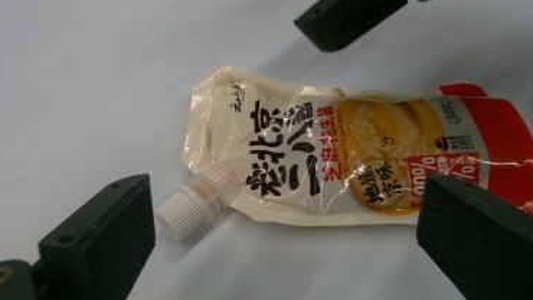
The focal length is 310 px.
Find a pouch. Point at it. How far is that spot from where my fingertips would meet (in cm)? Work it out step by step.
Where the fingertips would meet: pixel (280, 188), depth ≈ 11.2 cm
Pouch: pixel (349, 160), depth ≈ 13.9 cm
Forward = object depth - fingertip depth = 13.9 - 11.2 = 2.7 cm
Right of the fingertips ≈ 3.3 cm
Down from the fingertips ≈ -1.1 cm
Total distance = √(forward² + right² + down²) = √(2.7² + 3.3² + (-1.1)²) = 4.4 cm
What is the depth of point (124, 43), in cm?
21.3
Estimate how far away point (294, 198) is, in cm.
14.1
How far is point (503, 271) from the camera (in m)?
0.065
